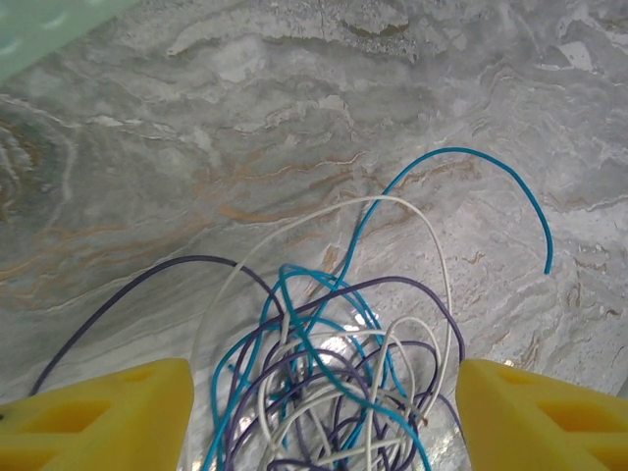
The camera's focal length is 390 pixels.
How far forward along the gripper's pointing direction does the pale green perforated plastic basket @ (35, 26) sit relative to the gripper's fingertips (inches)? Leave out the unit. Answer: 1.9
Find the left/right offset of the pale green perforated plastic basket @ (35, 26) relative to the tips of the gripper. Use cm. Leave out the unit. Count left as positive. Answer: +7.9
